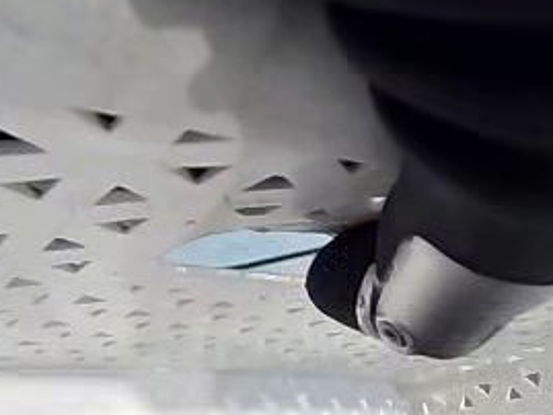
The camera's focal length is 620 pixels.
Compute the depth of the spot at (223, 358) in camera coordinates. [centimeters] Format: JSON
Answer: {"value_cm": 24.1}
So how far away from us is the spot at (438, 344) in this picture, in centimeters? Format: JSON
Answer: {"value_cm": 10.0}
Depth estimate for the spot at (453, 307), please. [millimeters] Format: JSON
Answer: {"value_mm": 90}
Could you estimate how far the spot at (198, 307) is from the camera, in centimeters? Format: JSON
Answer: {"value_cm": 16.4}
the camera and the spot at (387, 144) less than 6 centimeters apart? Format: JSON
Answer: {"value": false}
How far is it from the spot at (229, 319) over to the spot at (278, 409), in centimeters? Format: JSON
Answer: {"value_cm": 9.8}
